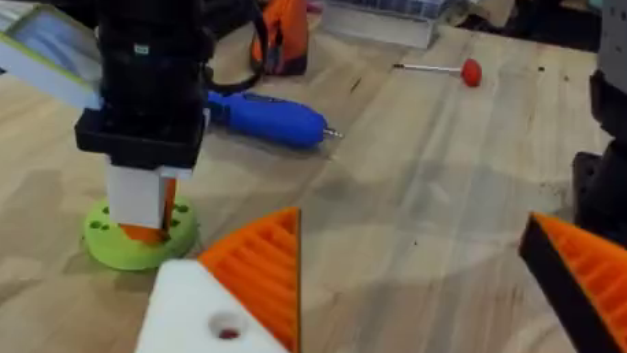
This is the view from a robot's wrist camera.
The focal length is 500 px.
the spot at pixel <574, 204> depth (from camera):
49.4 centimeters
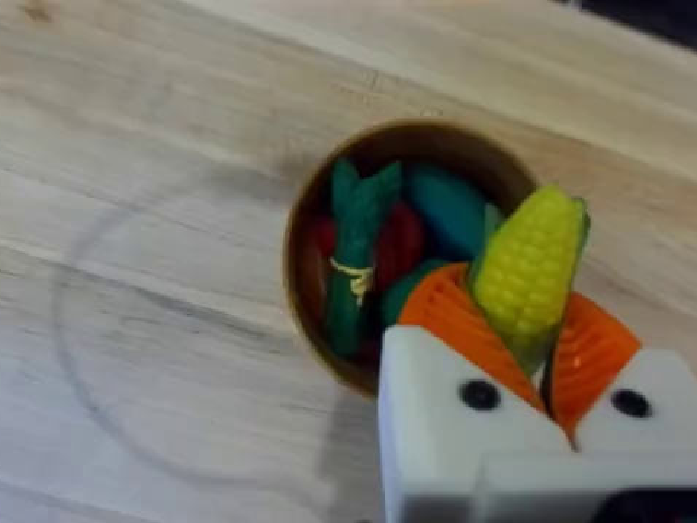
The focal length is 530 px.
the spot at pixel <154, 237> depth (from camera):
33.9 centimeters
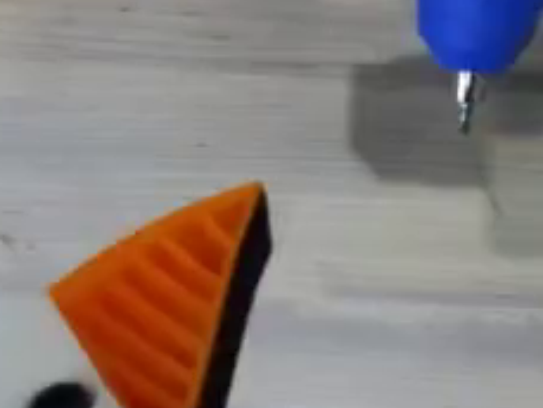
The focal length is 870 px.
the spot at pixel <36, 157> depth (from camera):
37.3 centimeters
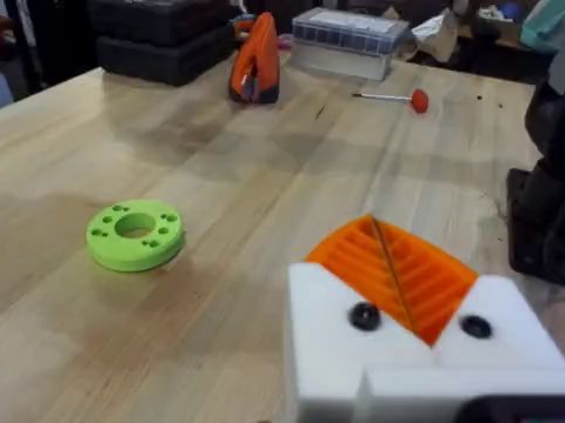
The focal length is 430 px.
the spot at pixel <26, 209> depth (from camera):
43.9 centimeters
